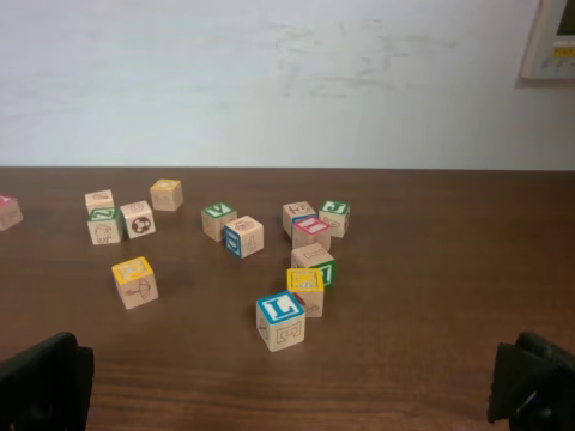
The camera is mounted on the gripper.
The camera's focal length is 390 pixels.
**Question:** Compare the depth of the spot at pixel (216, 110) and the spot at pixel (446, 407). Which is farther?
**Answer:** the spot at pixel (216, 110)

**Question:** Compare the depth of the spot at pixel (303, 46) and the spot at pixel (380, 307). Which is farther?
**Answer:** the spot at pixel (303, 46)

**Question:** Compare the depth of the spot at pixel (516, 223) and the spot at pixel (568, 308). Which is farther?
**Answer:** the spot at pixel (516, 223)

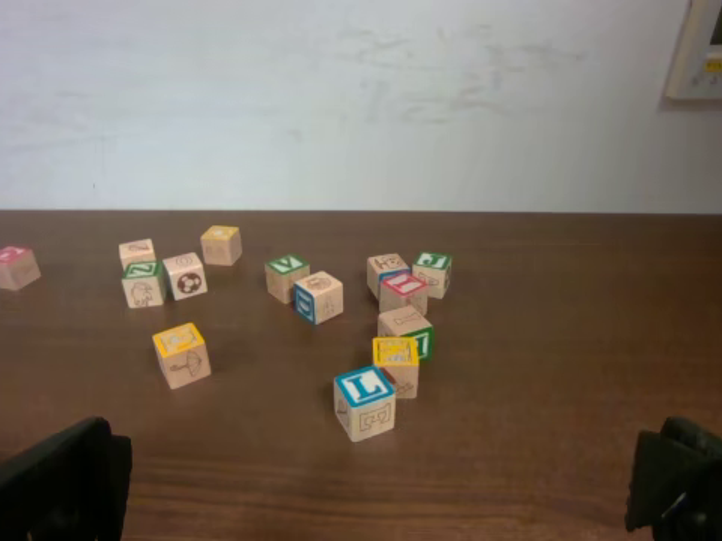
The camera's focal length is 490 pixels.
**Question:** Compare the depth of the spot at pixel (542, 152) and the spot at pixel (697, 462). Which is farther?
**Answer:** the spot at pixel (542, 152)

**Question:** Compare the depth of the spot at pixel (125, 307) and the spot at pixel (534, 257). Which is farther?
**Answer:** the spot at pixel (534, 257)

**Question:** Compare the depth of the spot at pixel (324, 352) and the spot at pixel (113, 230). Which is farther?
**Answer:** the spot at pixel (113, 230)

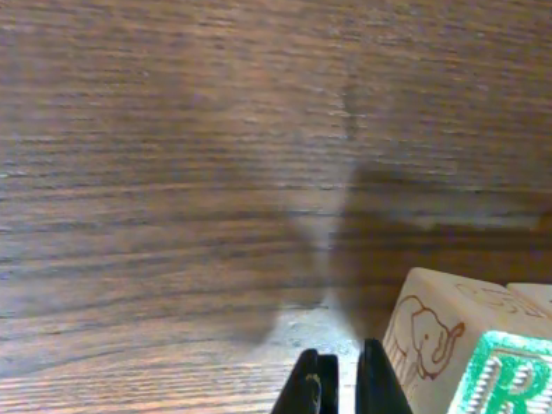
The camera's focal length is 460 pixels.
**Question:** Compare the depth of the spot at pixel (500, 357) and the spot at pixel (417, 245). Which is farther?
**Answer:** the spot at pixel (417, 245)

